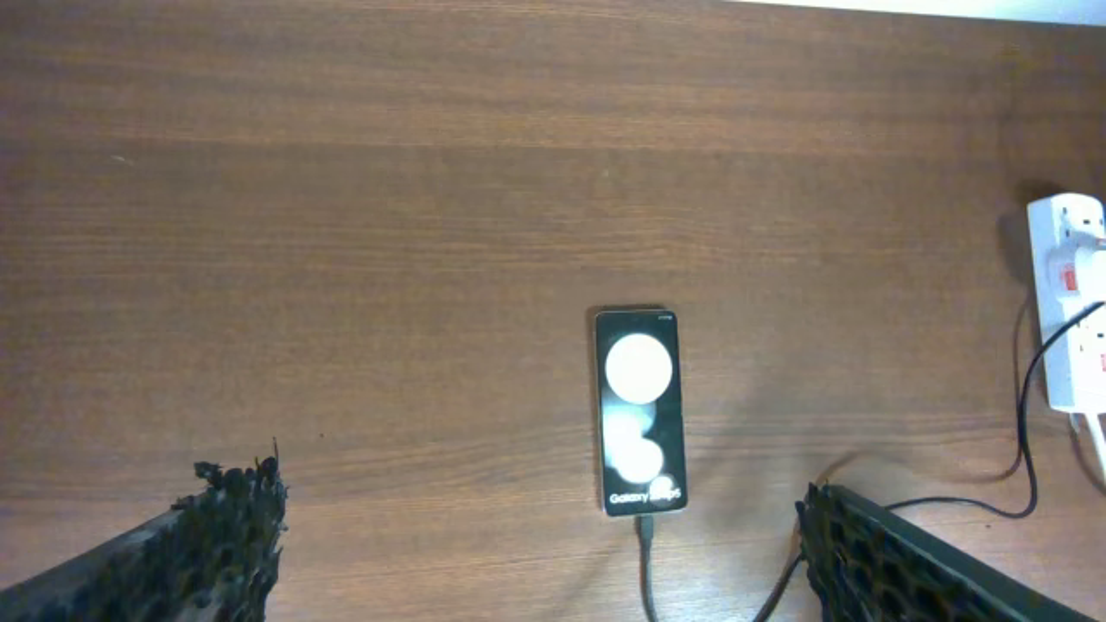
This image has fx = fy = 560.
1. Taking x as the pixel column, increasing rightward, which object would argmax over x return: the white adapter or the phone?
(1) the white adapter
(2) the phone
(1) the white adapter
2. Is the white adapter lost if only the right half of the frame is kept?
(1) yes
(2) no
(2) no
